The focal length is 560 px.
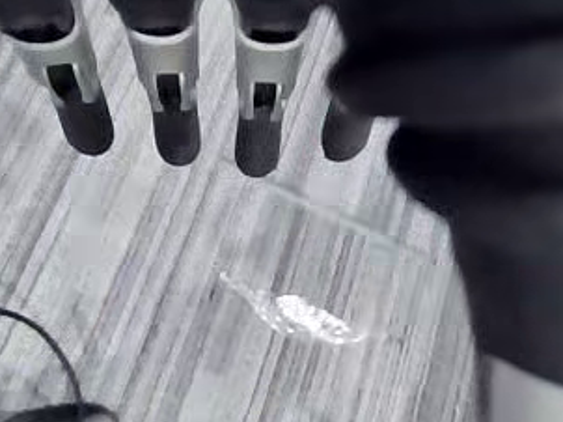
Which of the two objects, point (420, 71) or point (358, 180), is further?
point (358, 180)

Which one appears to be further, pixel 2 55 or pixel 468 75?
pixel 2 55

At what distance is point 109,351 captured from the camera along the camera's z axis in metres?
0.571

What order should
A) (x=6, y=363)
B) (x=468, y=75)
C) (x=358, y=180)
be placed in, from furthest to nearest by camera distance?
(x=358, y=180) → (x=6, y=363) → (x=468, y=75)

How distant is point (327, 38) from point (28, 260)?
0.479 meters

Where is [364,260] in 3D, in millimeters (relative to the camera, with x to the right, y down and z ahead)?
(101, 61, 705)

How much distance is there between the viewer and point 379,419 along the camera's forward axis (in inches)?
25.65

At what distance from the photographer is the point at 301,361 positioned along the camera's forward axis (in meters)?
0.640

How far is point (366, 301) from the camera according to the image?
68.9 cm

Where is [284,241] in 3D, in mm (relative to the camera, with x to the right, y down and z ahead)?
(2, 37, 676)

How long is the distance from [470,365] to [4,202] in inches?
22.81

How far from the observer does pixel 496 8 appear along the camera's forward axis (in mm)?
96

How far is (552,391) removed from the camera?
0.419ft

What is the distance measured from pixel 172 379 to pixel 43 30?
19.60 inches

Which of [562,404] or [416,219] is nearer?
[562,404]

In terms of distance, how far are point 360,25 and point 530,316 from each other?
0.226ft

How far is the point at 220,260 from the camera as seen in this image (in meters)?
0.642

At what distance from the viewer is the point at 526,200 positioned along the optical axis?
4.23 inches

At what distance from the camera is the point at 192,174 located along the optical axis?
2.167 ft

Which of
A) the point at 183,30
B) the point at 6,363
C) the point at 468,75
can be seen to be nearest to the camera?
the point at 468,75

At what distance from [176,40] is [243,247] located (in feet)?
1.648

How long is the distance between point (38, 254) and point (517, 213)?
554mm

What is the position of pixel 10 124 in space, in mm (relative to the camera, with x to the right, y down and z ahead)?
(-296, -95, 601)
